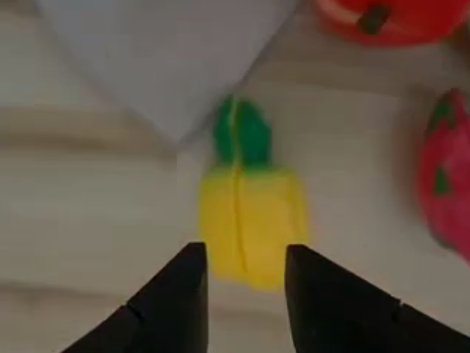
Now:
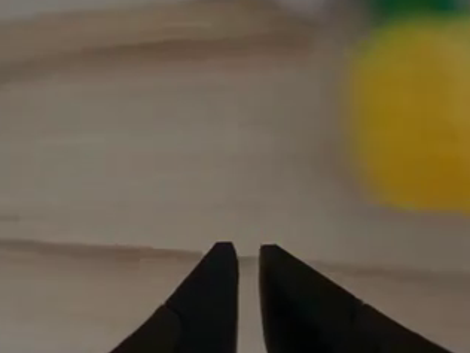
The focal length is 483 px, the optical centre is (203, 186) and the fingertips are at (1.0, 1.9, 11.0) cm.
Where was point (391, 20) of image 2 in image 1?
[224, 166]
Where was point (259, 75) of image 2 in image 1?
[139, 177]
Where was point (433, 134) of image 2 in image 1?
[241, 242]
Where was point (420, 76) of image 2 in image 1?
[236, 207]
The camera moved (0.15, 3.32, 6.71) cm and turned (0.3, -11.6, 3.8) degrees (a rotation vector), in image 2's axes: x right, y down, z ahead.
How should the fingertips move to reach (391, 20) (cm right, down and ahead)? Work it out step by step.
Same point in image 1: (224, 166)
Lens distortion: small
Without the rotation = (224, 166) rotated by (-0.3, 11.6, -3.8) degrees = (323, 163)
Parallax in y = 163 - 20 = 143 px
Pixels from centre = 163 - 186 = -23 px
Depth = (focal length * move down - pixels from centre * move ahead) / parallax = (483 * 3.32 - (-23) * 6.71) / 143 = (1603.56 - (-154.33)) / 143 = 1757.89 / 143 = 12.3 cm
Right of the camera = (x - centre x) * depth / focal length = (391 - 203) * 12.3 / 483 = 4.8 cm
Down from the camera = (y - centre y) * depth / focal length = (20 - 186) * 12.3 / 483 = -4.2 cm
From the fingertips = (right, down, depth) - fingertips = (4.8, -4.2, 12.3) - (1.0, 1.9, 11.0) = (3.8, -6.1, 1.3) cm
Between the fingers? no
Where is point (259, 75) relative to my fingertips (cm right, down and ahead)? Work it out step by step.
Same point in image 1: (139, 177)
Lens distortion: small
Without the rotation = (139, 177) rotated by (-0.3, 11.6, -3.8) degrees = (237, 181)
Parallax in y = 181 - 75 = 106 px
Pixels from centre = 181 - 186 = -5 px
Depth = (focal length * move down - pixels from centre * move ahead) / parallax = (483 * 3.32 - (-5) * 6.71) / 106 = (1603.56 - (-33.55)) / 106 = 1637.11 / 106 = 15.4 cm
Right of the camera = (x - centre x) * depth / focal length = (259 - 203) * 15.4 / 483 = 1.8 cm
Down from the camera = (y - centre y) * depth / focal length = (75 - 186) * 15.4 / 483 = -3.5 cm
From the fingertips = (right, down, depth) - fingertips = (1.8, -3.5, 15.4) - (1.0, 1.9, 11.0) = (0.8, -5.4, 4.4) cm
Between the fingers? no
